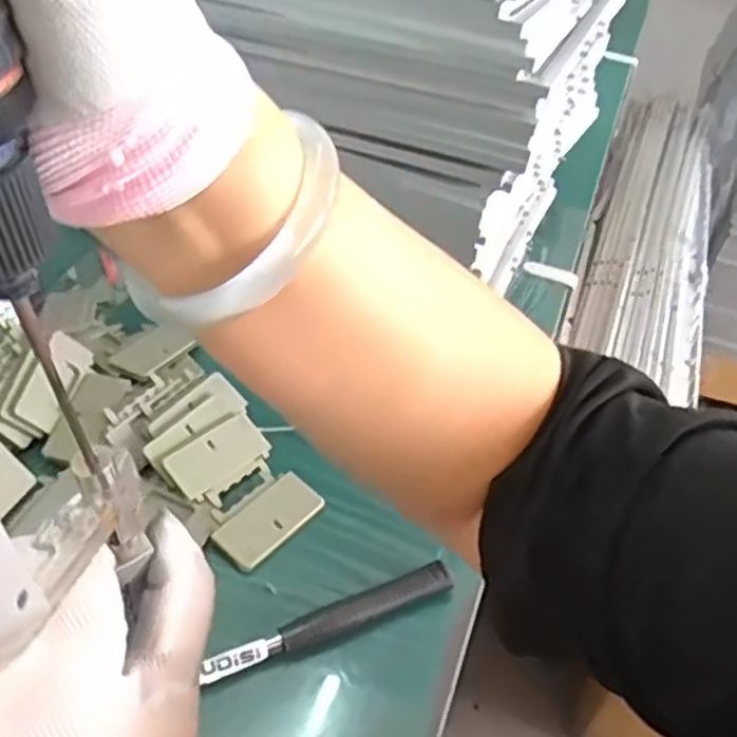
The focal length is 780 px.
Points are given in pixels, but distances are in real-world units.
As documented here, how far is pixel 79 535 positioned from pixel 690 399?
38.36 inches

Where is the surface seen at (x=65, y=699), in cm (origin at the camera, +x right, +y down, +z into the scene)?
(-8.5, 9.3, 21.8)

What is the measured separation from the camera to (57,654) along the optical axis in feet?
0.717

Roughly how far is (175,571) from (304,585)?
33.2 centimetres

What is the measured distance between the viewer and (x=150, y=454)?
2.005ft

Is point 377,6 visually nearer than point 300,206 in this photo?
No

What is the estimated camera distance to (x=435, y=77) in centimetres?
54.5

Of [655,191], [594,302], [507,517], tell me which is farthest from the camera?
[655,191]

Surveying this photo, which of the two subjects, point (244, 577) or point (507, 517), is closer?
point (507, 517)

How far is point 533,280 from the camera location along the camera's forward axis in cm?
88.1

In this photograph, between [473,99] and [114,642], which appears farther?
[473,99]

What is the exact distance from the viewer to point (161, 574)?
0.872 ft

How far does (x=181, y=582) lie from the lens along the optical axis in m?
0.266

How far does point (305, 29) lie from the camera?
0.564m

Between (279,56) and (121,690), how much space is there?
0.481 metres

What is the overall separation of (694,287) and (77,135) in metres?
1.163

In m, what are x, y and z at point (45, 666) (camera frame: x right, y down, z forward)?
(-0.089, 0.083, 0.216)

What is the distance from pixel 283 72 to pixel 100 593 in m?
0.457

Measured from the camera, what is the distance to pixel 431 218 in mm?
617

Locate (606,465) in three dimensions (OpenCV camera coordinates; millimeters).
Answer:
(84, 34, 273)

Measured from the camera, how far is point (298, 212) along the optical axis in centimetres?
21.7

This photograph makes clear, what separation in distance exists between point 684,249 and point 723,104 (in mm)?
1029

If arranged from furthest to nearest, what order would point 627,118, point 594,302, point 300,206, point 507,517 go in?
point 627,118 → point 594,302 → point 507,517 → point 300,206
